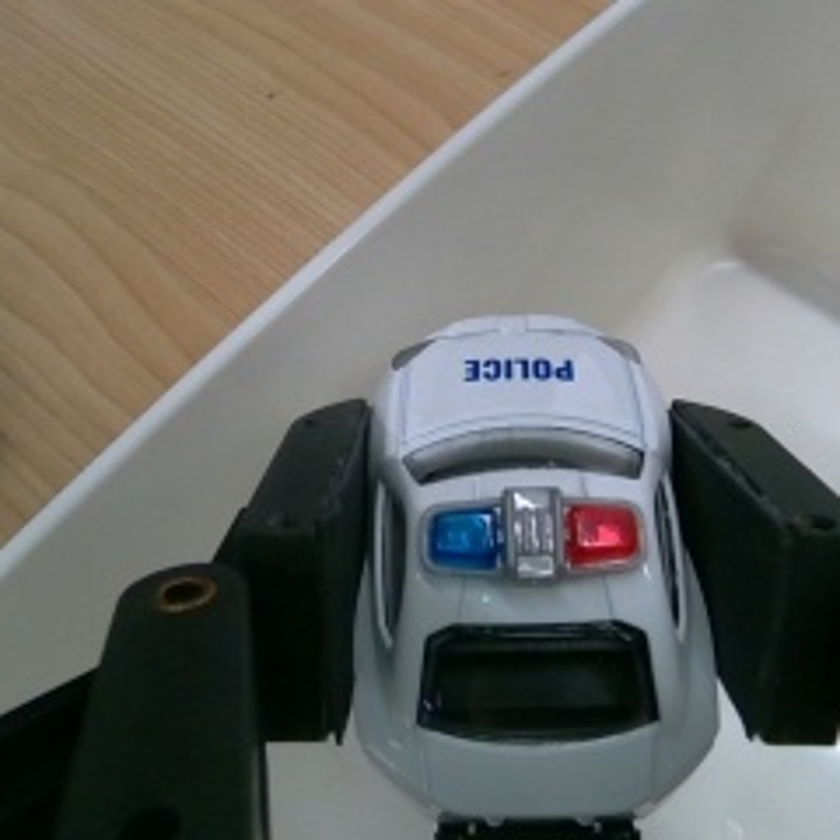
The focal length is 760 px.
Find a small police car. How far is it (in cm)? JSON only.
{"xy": [533, 701], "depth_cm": 7.7}
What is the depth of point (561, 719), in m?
0.076
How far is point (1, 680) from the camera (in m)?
0.107
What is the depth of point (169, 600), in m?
0.068
